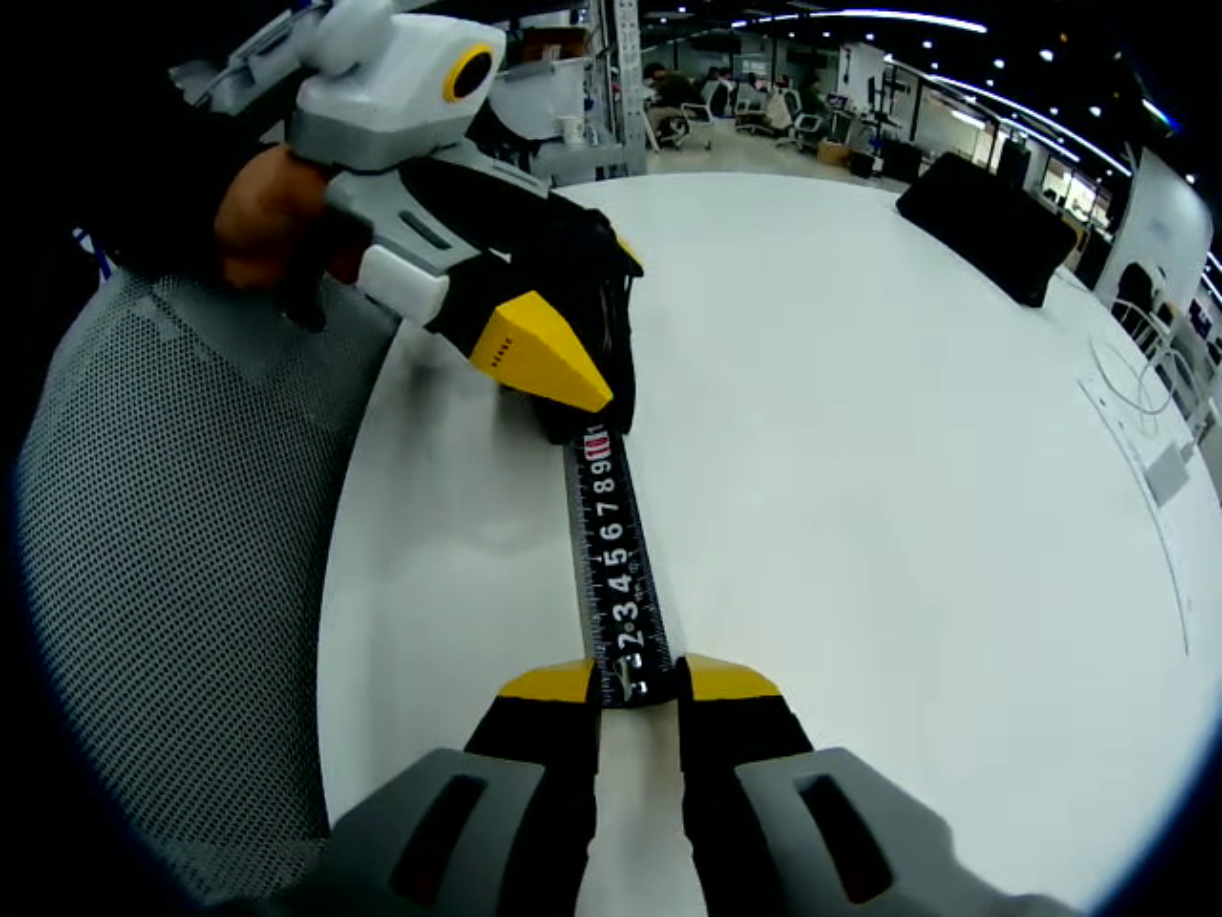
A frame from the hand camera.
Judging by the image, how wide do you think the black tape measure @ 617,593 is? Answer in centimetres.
about 2.4 cm
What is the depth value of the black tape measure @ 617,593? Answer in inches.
about 5.0 in
